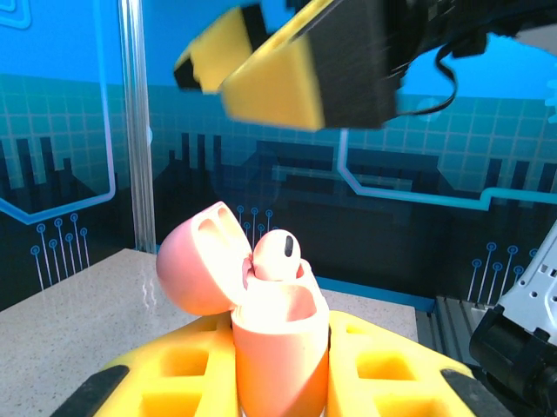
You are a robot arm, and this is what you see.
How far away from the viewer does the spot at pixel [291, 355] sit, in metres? 0.067 m
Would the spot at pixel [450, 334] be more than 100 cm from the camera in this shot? No
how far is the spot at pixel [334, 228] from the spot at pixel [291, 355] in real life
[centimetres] 69.7 cm
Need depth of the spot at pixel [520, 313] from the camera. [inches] 14.1 in
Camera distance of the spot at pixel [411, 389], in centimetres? 6.3 cm
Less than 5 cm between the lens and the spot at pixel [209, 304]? No
